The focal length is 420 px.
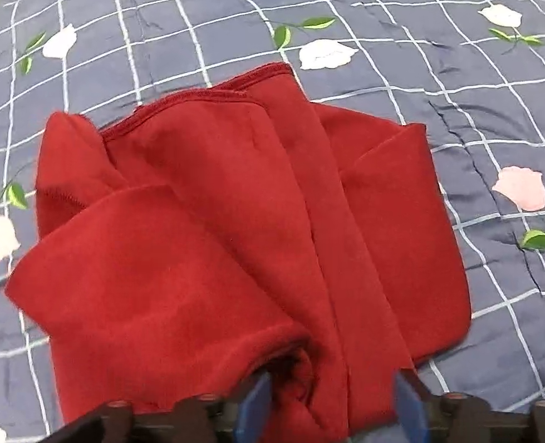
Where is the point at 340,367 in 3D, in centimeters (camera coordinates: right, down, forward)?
(3.7, 8.1, 21.7)

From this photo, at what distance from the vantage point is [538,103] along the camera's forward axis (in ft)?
1.078

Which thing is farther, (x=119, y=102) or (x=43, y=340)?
(x=119, y=102)

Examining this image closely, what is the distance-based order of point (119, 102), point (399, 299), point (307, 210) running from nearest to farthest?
point (399, 299), point (307, 210), point (119, 102)

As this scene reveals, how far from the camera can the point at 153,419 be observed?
0.305 feet

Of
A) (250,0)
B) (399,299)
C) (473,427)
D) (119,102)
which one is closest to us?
(473,427)

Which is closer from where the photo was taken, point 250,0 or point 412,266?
point 412,266

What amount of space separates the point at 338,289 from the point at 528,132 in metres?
0.239

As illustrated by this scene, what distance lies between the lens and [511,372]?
0.765ft

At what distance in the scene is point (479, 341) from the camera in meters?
0.244

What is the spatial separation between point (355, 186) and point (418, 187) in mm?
44

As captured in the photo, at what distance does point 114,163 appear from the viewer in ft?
0.968

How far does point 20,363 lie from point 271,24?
371 mm

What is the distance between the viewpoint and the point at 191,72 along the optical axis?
0.359m

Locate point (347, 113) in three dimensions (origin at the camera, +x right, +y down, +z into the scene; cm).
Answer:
(5.7, -8.6, 31.6)

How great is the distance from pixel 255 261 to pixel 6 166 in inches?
10.91

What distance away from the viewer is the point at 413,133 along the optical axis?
0.935 ft

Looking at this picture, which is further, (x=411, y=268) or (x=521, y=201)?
(x=521, y=201)

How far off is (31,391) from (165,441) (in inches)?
9.47

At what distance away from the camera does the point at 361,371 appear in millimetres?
219

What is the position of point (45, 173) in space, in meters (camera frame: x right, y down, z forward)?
(-0.151, -0.036, 0.244)

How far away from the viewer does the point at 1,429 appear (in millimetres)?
242

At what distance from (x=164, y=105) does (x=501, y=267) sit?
0.907 feet
